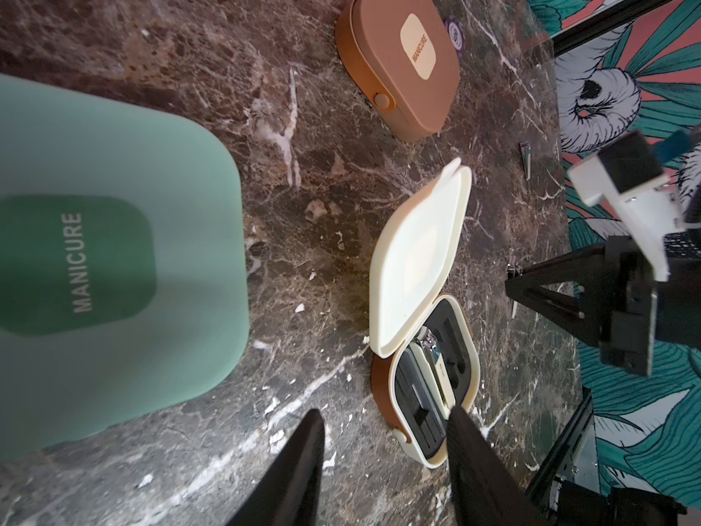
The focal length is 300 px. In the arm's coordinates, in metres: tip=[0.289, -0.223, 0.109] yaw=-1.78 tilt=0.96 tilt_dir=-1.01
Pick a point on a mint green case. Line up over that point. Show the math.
Mint green case: at (106, 228)
Going straight down, the gripper lands at: (259, 373)
Offset right in the image ≈ -0.068 m
Offset up in the image ≈ 0.059 m
Image right, in the arm's axes = (cos(yaw), sin(yaw)) = (cos(-1.78), sin(-1.78)) = (-0.208, -0.978)
Image up, in the arm's axes = (-sin(yaw), cos(yaw)) = (0.978, -0.208)
Move = offset right × image right + offset up × image up = -0.068 × (-0.208, -0.978) + 0.059 × (0.978, -0.208) = (0.072, 0.054) m
Target = tip + move = (0.289, -0.223) + (0.072, 0.054) = (0.361, -0.169) m
Distance to move = √(0.072² + 0.054²) = 0.090 m
Lined up to begin with (within 0.02 m)? 0.090 ≥ 0.02, so no
